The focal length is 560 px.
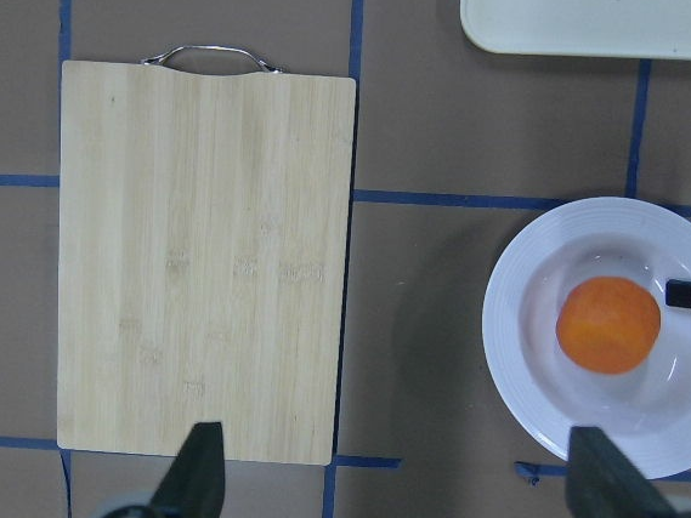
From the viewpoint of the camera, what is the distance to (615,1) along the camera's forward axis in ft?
1.511

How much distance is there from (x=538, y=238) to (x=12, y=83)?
0.452 meters

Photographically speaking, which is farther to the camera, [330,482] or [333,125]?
[330,482]

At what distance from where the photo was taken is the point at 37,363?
0.492m

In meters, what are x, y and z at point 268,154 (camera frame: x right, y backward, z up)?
(-0.063, -0.465, 0.087)

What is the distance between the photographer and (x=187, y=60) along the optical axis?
1.519 ft

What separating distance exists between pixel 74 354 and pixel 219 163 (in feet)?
0.684

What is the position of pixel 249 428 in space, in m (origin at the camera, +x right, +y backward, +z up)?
(-0.084, -0.489, -0.148)

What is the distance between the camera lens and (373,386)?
1.639 feet

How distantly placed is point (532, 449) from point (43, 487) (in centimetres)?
44.6

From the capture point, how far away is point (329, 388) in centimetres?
48.5

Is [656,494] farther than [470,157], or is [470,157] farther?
[470,157]

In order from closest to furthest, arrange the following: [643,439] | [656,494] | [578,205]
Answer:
[656,494], [578,205], [643,439]

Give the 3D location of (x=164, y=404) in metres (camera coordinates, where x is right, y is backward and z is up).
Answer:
(-0.157, -0.486, -0.127)

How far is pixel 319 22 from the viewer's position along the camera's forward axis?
1.513ft

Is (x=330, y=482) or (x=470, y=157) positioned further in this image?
(x=330, y=482)

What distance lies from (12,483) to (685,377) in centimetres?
60.4

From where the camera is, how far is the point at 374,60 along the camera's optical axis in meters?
0.465

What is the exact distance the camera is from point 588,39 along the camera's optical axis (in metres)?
0.464

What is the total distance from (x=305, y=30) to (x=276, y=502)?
41.3cm

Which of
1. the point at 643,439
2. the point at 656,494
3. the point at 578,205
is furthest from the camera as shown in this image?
the point at 643,439

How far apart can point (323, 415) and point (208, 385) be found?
103 mm

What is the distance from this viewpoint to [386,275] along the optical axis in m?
0.488
